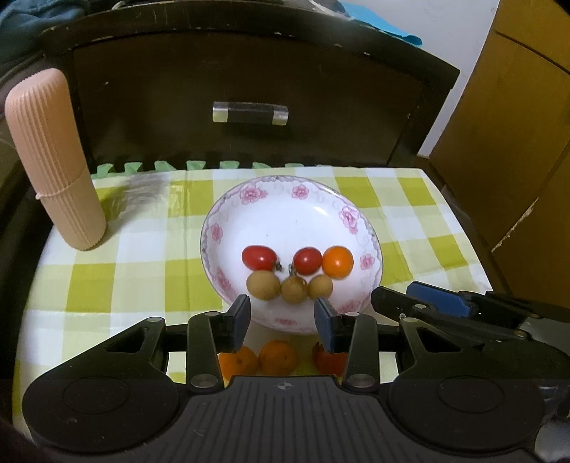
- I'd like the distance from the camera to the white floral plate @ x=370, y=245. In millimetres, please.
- approximately 274 millimetres
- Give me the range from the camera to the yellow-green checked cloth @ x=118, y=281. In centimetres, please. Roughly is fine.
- approximately 22 centimetres
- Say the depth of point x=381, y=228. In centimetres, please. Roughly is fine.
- approximately 33 centimetres
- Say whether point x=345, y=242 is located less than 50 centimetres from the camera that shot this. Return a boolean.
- true
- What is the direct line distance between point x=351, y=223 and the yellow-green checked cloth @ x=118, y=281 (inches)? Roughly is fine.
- approximately 10 inches
